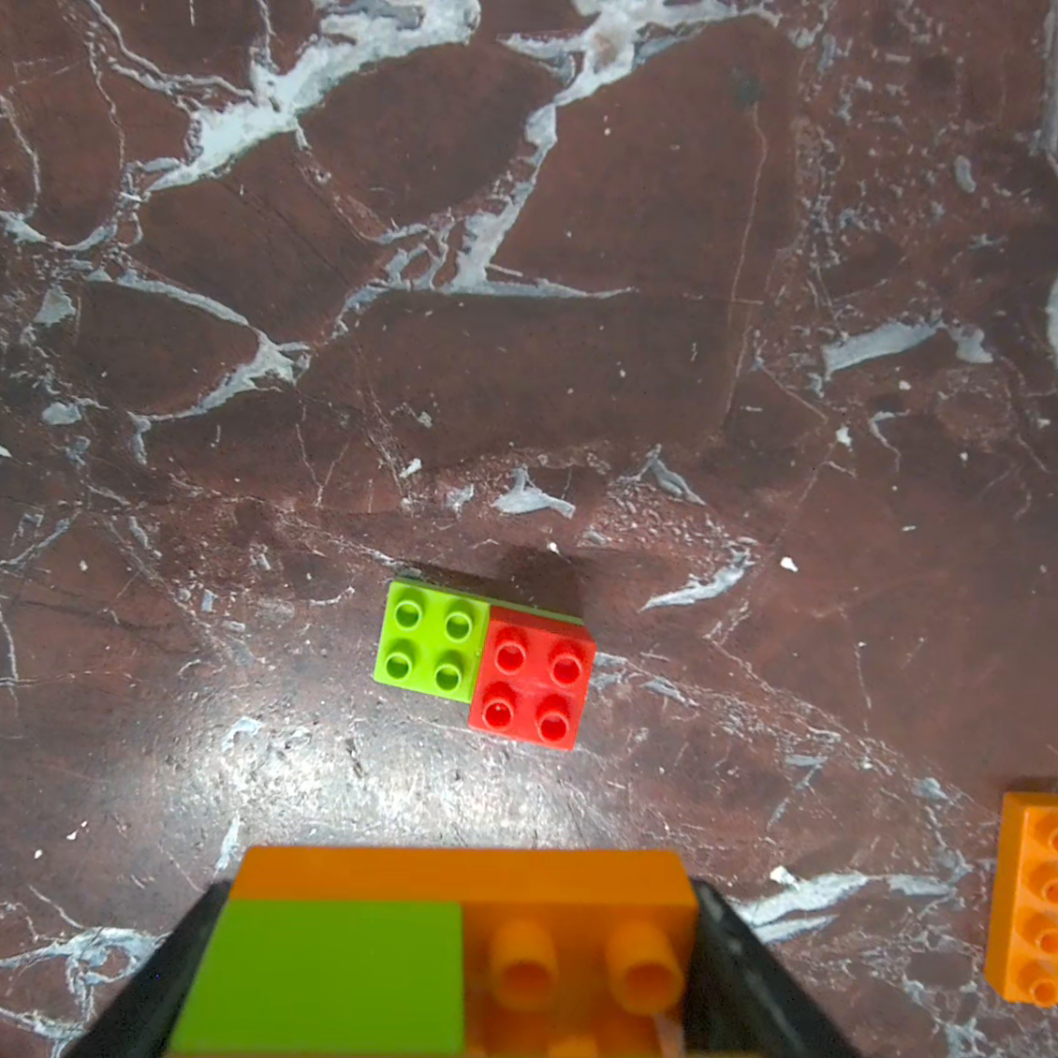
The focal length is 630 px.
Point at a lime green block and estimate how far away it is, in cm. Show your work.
Location: (316, 977)
Endpoints: (195, 976), (462, 978)
Size in the image = sqrt((462 - 195)^2 + (978 - 976)^2) = 267 px
True size ≈ 3.1 cm
Depth = focal length * true size / size in the image = 630 * 3.1 / 267 = 7.3 cm
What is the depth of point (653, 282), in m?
0.195
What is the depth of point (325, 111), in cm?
19.4
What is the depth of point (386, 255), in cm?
19.8
